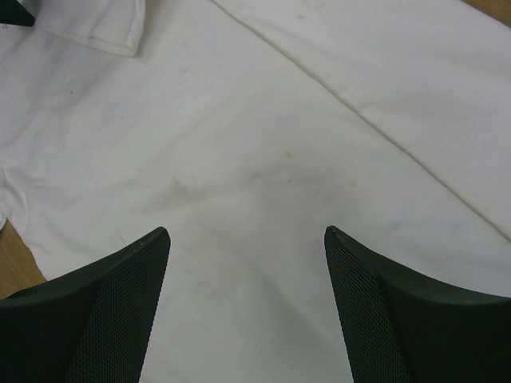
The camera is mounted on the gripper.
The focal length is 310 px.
<question>How big is the gap between the gripper tips and the white cloth seen at (201, 137)?</question>
<answer>13cm</answer>
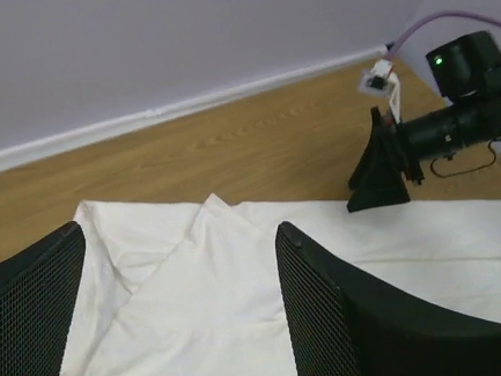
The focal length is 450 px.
<question>How big is the gap between the gripper tips and the white cloth seen at (178, 331)?</question>
<answer>39cm</answer>
